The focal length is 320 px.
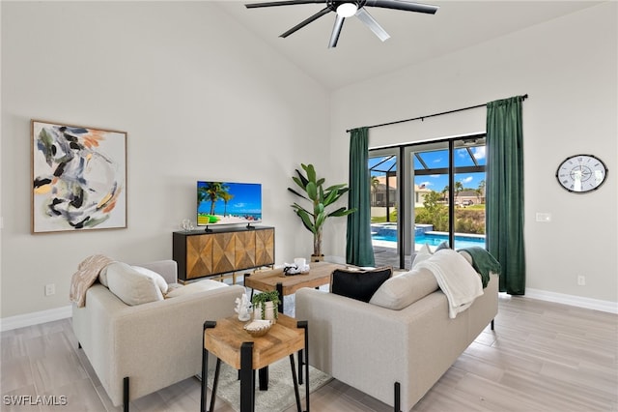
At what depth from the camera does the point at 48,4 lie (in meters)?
3.38

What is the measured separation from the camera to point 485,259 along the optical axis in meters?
2.82

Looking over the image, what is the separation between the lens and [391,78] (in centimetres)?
568

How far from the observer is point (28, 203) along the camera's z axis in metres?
3.29

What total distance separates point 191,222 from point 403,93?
13.4ft

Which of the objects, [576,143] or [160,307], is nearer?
[160,307]

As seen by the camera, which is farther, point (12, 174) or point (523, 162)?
point (523, 162)

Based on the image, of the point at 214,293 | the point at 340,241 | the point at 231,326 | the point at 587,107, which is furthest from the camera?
the point at 340,241

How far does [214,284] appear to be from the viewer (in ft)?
9.81

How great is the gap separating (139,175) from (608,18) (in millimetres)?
5935

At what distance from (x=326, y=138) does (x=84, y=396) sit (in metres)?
5.57

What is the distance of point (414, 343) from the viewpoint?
5.57ft

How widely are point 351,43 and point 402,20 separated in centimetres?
91

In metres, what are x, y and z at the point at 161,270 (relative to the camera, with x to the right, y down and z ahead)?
(-1.50, 0.66, 3.27)

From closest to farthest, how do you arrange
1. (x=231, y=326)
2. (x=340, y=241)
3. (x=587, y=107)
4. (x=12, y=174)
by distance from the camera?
(x=231, y=326)
(x=12, y=174)
(x=587, y=107)
(x=340, y=241)

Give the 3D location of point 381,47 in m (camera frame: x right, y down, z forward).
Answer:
(1.16, -2.50, 5.07)

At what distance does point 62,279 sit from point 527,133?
19.5 ft

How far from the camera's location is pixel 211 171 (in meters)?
4.80

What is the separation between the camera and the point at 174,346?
1965mm

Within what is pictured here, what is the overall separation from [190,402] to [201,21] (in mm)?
4782

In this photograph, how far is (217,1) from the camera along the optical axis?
4.73 meters

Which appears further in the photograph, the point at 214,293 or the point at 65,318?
the point at 65,318

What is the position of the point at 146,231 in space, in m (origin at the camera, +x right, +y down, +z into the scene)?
(-2.11, 0.33, 4.14)
